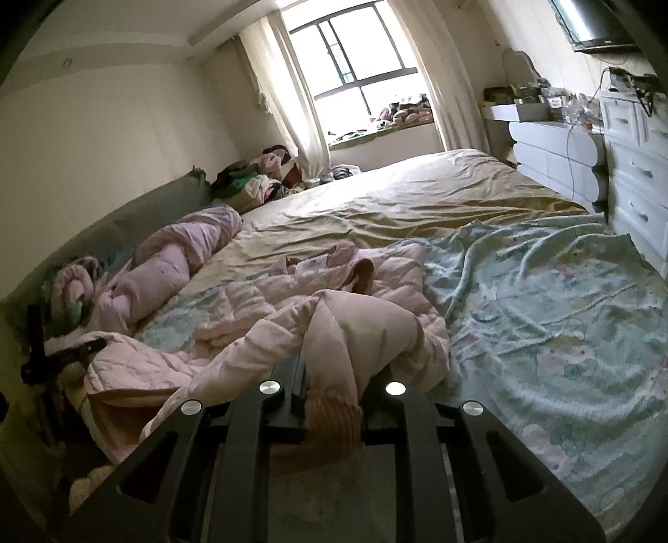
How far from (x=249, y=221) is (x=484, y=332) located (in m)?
1.63

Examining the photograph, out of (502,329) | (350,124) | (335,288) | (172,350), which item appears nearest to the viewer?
(502,329)

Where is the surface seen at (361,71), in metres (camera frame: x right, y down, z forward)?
(0.379, -2.640, 2.562)

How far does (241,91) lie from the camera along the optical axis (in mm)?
2429

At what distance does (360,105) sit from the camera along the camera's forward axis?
2.79 m

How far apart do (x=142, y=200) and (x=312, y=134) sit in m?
1.77

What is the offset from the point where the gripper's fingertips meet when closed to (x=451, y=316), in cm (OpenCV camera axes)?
(17.7, 2.7, 22.2)

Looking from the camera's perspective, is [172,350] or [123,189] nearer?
[172,350]

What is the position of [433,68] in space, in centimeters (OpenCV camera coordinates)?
(99.7, -203.4, 177.3)

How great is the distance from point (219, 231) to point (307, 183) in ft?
4.51

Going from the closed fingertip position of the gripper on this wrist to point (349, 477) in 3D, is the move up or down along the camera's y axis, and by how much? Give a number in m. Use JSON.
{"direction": "down", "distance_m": 0.191}

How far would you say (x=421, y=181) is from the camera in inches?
39.68

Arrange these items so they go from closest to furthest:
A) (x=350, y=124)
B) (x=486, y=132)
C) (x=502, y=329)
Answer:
(x=502, y=329) → (x=486, y=132) → (x=350, y=124)

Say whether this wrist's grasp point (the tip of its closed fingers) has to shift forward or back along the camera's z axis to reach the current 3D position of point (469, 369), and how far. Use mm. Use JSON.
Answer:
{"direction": "forward", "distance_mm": 134}

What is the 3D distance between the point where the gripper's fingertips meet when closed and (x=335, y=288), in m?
0.31

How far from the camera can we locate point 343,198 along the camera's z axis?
1.22 metres

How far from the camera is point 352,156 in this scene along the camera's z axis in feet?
8.68

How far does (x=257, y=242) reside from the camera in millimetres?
1138

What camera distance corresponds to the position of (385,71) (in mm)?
2485

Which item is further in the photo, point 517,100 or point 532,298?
point 517,100

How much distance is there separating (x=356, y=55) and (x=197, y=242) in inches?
124.35

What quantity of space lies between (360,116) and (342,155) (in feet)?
2.37

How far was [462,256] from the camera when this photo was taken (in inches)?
17.84

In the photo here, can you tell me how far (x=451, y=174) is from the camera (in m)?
0.95

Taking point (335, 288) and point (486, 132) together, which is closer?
point (335, 288)

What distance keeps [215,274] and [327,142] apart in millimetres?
2238

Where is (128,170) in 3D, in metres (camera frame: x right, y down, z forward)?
(-1.727, -0.882, 1.527)
